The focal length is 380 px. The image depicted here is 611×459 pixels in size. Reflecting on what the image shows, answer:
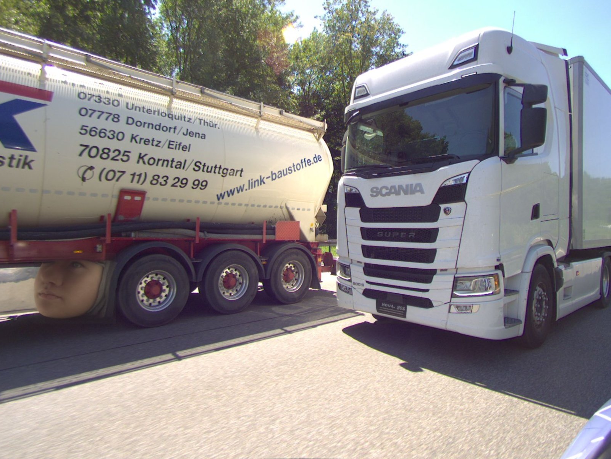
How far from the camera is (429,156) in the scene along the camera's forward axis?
4.88 m

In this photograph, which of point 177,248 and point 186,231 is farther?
point 177,248

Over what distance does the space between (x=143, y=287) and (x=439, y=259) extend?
14.5ft

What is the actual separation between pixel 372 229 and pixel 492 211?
5.77ft

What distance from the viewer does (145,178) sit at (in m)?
5.55

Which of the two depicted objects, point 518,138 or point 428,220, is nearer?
point 428,220

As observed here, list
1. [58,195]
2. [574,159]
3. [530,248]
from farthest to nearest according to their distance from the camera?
[574,159] > [58,195] > [530,248]

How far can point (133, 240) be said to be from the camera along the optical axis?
589 centimetres

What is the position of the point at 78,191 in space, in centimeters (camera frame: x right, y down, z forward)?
(-304, -49, 505)

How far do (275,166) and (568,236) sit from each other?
478 cm

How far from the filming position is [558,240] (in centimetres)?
525

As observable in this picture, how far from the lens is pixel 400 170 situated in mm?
5118

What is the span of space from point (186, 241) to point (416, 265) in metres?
3.47

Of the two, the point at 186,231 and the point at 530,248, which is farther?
the point at 186,231

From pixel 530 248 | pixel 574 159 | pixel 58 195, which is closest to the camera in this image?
pixel 530 248

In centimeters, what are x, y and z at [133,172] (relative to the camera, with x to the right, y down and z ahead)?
(-247, -78, 543)

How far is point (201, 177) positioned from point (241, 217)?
1.20 m

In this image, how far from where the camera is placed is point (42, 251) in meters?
5.13

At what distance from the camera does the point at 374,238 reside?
554 centimetres

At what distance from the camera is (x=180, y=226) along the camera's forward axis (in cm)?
585

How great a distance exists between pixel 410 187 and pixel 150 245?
13.4 ft

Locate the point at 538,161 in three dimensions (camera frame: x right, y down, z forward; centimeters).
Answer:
(288, -81, 469)

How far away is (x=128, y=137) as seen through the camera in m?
5.29
